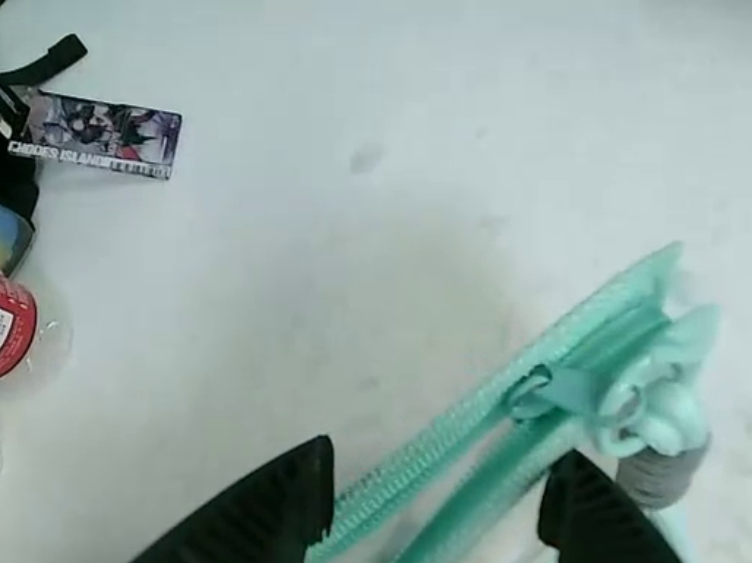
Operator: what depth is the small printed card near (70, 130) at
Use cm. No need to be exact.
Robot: roughly 43 cm
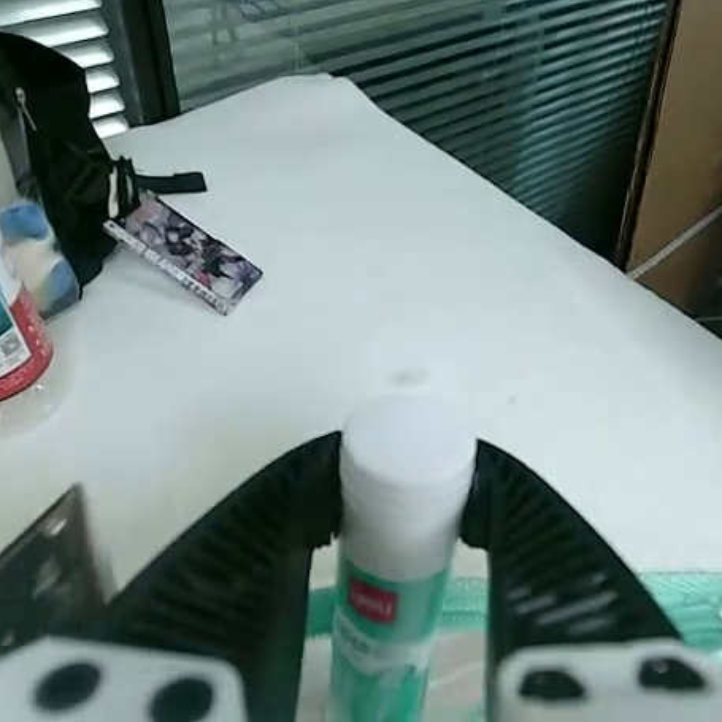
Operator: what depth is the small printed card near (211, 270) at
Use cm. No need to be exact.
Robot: roughly 51 cm
